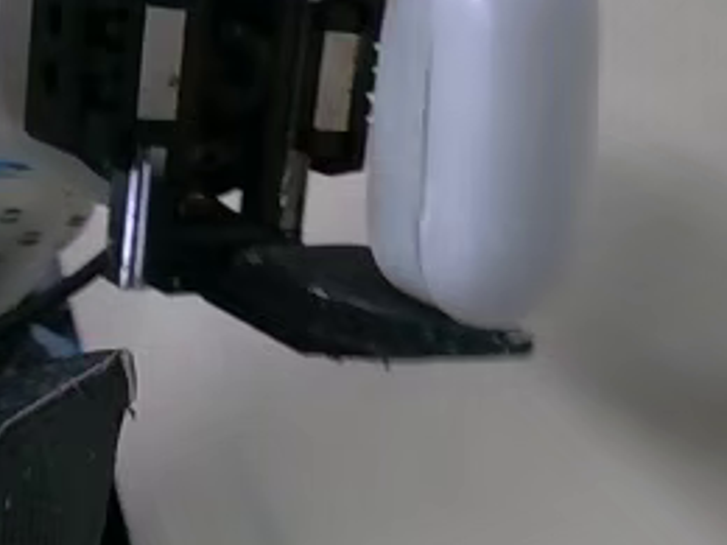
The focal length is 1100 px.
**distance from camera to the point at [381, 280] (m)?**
0.177 m

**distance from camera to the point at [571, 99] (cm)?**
12.6 cm

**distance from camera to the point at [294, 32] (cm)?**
20.6 cm

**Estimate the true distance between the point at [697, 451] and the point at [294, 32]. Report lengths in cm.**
14.6 cm

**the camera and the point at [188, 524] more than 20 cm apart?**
yes

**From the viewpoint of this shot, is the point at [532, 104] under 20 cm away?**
yes

